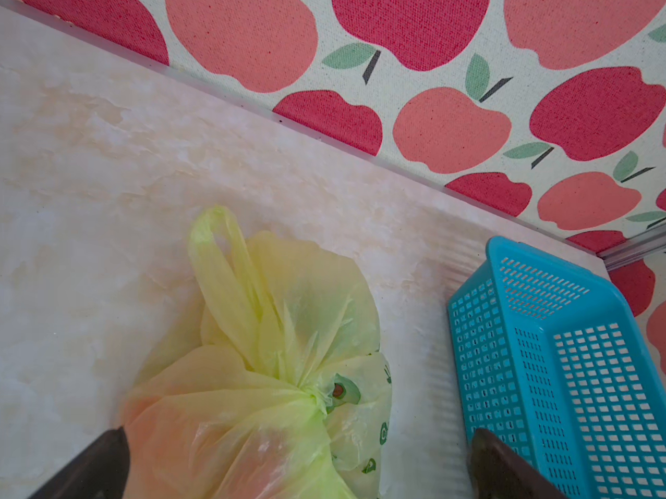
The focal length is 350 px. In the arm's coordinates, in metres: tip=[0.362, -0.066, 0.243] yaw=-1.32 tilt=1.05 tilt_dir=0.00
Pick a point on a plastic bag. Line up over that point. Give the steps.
Plastic bag: pixel (257, 407)
Spot straight below the gripper: (204, 457)
Error right in the picture ≈ 0.022 m
Error up in the picture ≈ 0.023 m
Picture right, in the arm's axes = (cos(yaw), sin(yaw)) = (cos(-1.32), sin(-1.32)) = (0.248, -0.969)
Picture up, in the arm's axes = (-sin(yaw), cos(yaw)) = (0.969, 0.248)
Move = error right × picture right + error up × picture up = 0.022 × (0.248, -0.969) + 0.023 × (0.969, 0.248) = (0.028, -0.016) m
Goal = tip + move = (0.362, -0.066) + (0.028, -0.016) = (0.390, -0.082) m
Distance to move = √(0.028² + (-0.016)²) = 0.032 m
Lined up already (within 0.02 m)? 0.032 ≥ 0.02, so no
